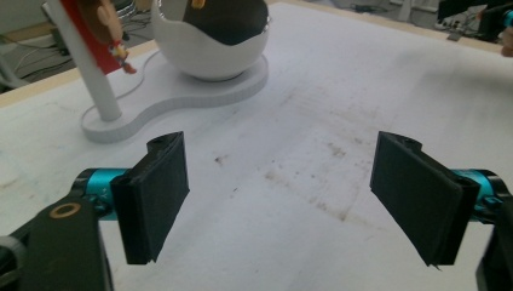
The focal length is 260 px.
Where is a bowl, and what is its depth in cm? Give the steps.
Location: (208, 51)
Edges: (155, 40), (266, 40)
Size in pixels = 266 − 155 = 111 px
True size ≈ 12.3 cm
Distance = focal length × true size / size in pixels = 260 × 12.3 / 111 = 28.8 cm
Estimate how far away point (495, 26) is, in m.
0.286
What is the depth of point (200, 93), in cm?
30.7
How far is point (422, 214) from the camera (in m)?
0.080
